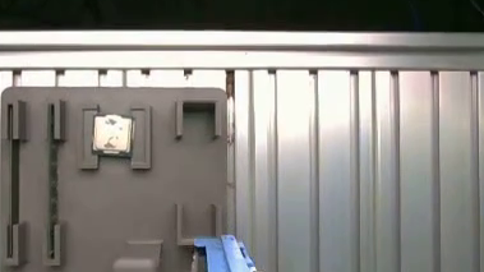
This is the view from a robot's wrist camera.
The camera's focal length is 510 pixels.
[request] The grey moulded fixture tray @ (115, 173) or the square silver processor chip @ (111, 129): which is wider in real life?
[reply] The grey moulded fixture tray.
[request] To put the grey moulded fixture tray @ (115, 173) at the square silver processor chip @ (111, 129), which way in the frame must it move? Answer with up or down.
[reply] Up.
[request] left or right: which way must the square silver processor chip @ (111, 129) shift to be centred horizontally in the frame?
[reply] Right.
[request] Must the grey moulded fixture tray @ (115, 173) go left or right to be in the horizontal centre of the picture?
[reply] Right.
